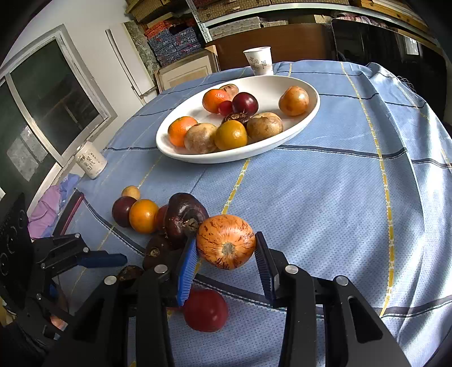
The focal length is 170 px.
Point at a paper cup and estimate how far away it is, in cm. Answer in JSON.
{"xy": [258, 61], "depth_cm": 34.4}
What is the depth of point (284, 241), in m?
0.132
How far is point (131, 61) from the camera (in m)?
1.051
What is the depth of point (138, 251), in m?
0.171
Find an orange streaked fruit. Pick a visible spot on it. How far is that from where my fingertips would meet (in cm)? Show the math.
Where the fingertips would meet: at (228, 240), depth ≈ 12.9 cm
Orange streaked fruit: at (226, 241), depth ≈ 10.5 cm
Forward = object depth - fingertip depth = 10.5 - 12.9 = -2.4 cm
Right of the fingertips ≈ -0.2 cm
Down from the fingertips ≈ -0.6 cm
Straight-line distance = √(forward² + right² + down²) = √((-2.4)² + (-0.2)² + (-0.6)²) = 2.5 cm
